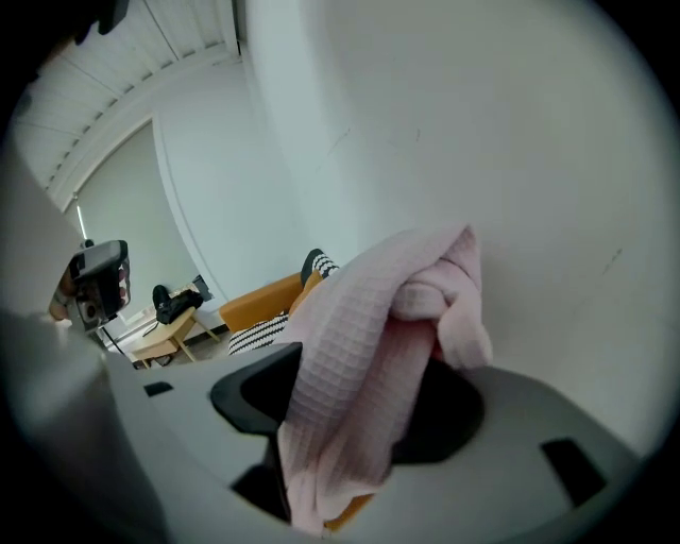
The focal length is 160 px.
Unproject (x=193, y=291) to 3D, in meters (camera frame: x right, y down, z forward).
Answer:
(-1.516, 0.236, 1.280)

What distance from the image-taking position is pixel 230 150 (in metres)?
0.981

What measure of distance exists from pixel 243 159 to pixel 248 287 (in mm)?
1149

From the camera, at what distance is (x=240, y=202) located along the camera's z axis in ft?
3.817

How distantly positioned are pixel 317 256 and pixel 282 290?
12.51 inches

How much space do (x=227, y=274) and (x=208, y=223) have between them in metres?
0.491

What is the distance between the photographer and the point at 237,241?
1259 millimetres

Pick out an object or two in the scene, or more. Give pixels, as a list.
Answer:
- cloth (367, 339)

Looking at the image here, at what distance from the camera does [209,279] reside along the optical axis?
1.260 meters

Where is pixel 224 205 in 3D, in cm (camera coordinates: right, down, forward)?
(-99.5, -53.1, 112.3)

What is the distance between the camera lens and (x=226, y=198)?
3.642 feet

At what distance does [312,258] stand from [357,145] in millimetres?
615

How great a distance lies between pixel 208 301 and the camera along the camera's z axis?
1.351 meters

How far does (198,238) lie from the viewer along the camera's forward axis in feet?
3.663

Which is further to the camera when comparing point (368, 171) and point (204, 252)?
point (204, 252)

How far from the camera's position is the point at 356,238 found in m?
0.331

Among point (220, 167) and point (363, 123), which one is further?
point (220, 167)

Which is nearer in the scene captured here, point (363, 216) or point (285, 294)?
point (363, 216)
